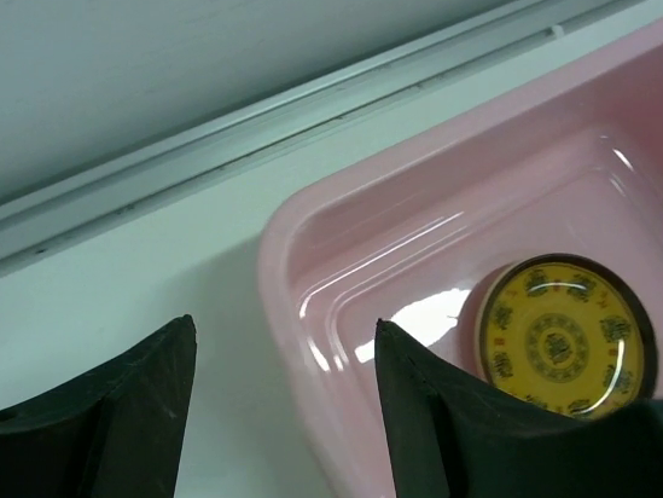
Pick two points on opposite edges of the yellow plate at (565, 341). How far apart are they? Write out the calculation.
Actual size ≈ 14.4 cm
Edges: (478, 320), (655, 349)
Apparent size = √((655 - 478)² + (349 - 320)²) = 179 px
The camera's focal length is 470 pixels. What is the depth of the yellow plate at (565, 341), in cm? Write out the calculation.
Distance from the camera = focal length · actual size / apparent size = 470 · 14.4 / 179 = 37.8 cm
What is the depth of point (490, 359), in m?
0.361
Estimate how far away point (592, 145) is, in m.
0.431
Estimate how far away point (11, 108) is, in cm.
28.3
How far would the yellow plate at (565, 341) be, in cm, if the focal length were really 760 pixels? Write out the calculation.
Distance from the camera = focal length · actual size / apparent size = 760 · 14.4 / 179 = 61.1 cm
